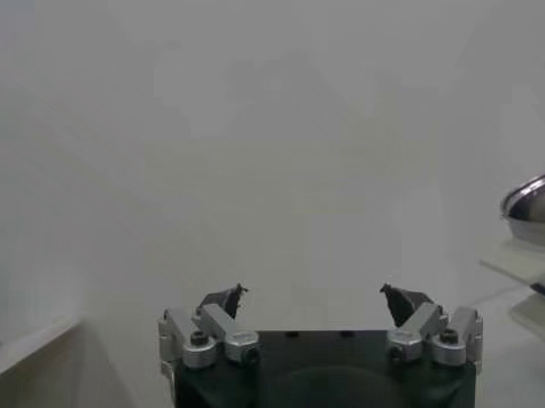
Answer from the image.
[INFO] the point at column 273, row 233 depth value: 0.656 metres
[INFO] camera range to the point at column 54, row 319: 0.709 metres
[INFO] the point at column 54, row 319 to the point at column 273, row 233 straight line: 0.436 metres
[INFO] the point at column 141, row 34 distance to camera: 0.624 metres
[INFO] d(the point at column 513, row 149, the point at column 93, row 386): 0.865 metres
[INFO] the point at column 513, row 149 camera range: 0.599 metres
